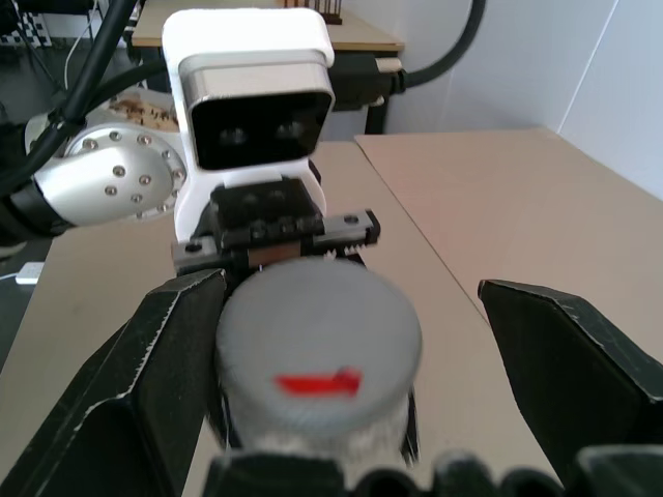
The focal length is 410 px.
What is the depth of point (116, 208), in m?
0.21
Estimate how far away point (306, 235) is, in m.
0.14
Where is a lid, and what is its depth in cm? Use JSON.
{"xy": [318, 330], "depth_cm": 9.9}
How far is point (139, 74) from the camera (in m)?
0.15
